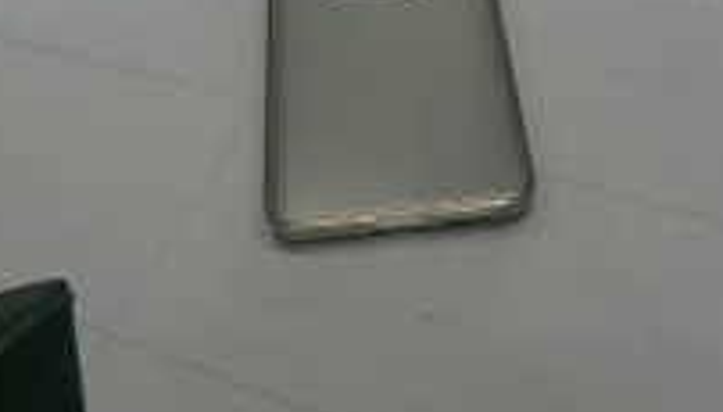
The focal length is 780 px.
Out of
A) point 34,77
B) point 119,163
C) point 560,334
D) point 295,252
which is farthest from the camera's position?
point 34,77

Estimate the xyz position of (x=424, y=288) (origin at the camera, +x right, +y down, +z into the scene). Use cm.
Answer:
(1.8, 2.3, 21.7)

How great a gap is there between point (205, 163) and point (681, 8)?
17.0 cm

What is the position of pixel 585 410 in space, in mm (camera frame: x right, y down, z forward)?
(56, 51, 190)

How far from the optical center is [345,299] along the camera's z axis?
0.218m

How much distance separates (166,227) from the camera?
24.0 cm

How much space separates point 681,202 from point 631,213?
0.050 ft

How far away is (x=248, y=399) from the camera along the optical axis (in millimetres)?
203

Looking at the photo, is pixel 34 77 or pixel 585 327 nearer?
pixel 585 327

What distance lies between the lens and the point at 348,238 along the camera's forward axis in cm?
23.0

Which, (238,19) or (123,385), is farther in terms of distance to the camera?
(238,19)

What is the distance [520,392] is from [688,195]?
8.0 centimetres

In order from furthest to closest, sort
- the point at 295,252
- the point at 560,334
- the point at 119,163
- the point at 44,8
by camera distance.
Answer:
the point at 44,8
the point at 119,163
the point at 295,252
the point at 560,334

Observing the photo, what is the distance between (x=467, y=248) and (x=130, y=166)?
0.113 m

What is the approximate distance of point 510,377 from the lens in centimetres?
19.8

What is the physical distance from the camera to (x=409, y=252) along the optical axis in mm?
225

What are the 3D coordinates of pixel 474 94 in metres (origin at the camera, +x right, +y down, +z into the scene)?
(0.037, -0.036, 0.258)

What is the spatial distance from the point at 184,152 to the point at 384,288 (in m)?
0.086

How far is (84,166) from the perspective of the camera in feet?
0.852

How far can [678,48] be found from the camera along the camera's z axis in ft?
0.851

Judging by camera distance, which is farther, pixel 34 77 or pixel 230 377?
pixel 34 77

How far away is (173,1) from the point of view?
0.996ft

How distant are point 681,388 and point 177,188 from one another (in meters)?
0.159
